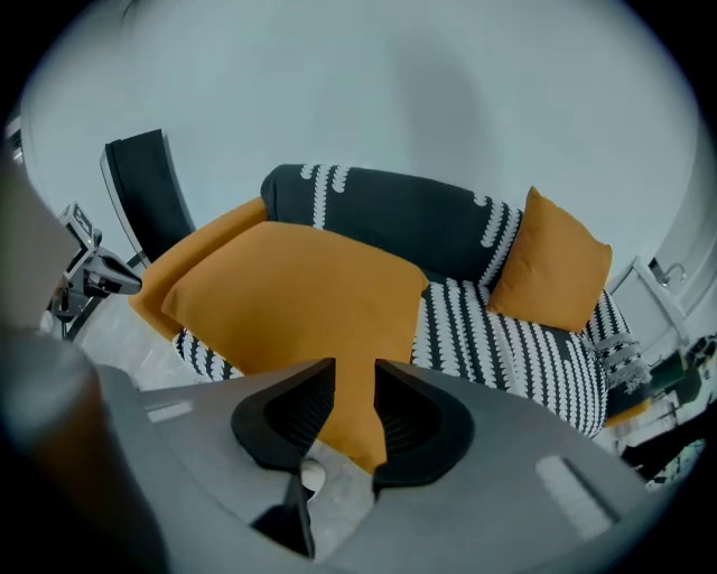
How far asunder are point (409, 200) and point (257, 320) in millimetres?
506

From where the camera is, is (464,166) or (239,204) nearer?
(464,166)

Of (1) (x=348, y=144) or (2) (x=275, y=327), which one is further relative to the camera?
(1) (x=348, y=144)

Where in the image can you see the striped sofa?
[514,335]

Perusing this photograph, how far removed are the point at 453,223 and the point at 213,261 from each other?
64.5cm

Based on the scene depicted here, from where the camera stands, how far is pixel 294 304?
254 millimetres

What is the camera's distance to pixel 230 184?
65.1 cm

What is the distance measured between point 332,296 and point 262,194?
1.910 feet

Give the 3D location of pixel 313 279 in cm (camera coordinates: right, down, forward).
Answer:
(-8.0, -0.9, 28.8)

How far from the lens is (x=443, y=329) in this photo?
1.426ft

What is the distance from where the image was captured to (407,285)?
331 millimetres

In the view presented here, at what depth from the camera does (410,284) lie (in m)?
0.34

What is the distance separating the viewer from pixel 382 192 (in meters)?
0.49

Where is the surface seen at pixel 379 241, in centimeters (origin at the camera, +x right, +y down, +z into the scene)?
(6.9, -14.8, 56.5)

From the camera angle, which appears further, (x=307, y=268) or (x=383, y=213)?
(x=383, y=213)

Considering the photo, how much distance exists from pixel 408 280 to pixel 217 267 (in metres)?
0.38

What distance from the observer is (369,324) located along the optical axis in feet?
0.85

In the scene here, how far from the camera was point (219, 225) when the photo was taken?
0.43 metres
